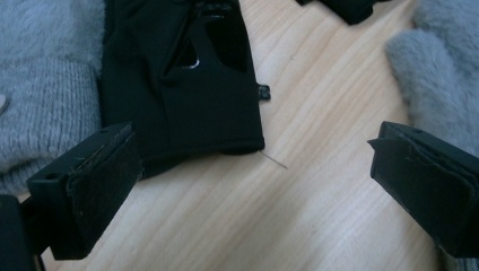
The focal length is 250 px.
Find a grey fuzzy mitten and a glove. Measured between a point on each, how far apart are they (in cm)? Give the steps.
Grey fuzzy mitten: at (50, 28), depth ≈ 14.0 cm
Glove: at (180, 87), depth ≈ 14.2 cm
Difference in the image plane ≈ 8.2 cm
Depth difference = 14.2 − 14.0 = 0.2 cm
Distance = √(difference in the image plane² + depth difference²) = √(8.2² + 0.2²) = 8.2 cm
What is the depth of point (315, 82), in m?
0.17
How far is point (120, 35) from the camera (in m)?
0.16
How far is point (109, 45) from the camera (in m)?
0.15
